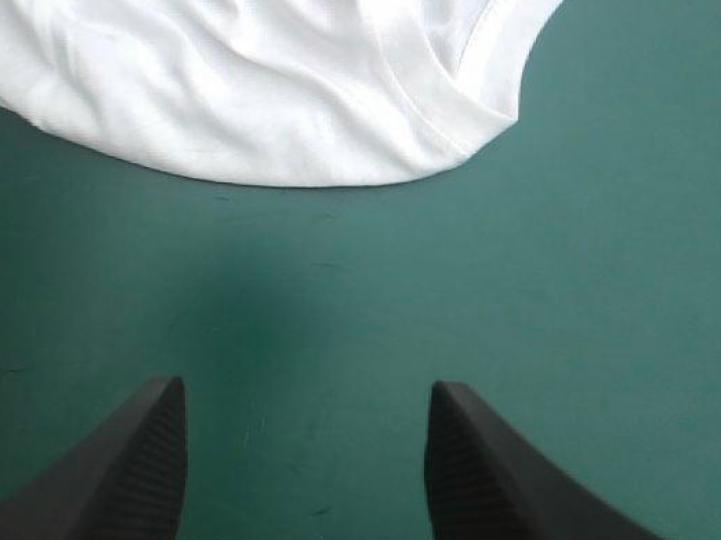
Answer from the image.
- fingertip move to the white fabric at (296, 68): left: 0.3 centimeters, up: 4.3 centimeters, forward: 19.0 centimeters
